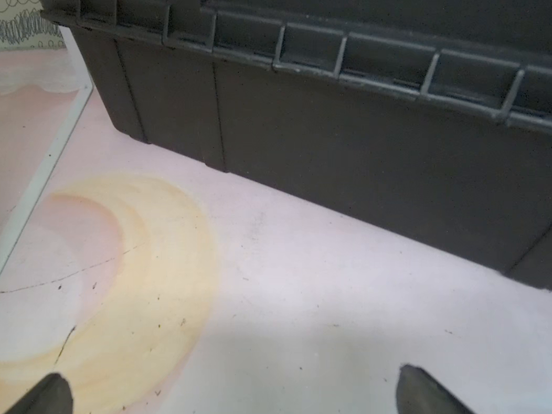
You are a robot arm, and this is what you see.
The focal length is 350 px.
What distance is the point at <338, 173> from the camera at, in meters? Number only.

0.201

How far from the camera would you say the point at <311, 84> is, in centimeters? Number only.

16.3

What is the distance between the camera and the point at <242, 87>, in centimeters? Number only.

18.1

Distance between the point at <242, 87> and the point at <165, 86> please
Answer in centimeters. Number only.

5.5

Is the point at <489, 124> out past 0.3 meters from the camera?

No.

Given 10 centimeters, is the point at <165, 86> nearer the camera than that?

No.

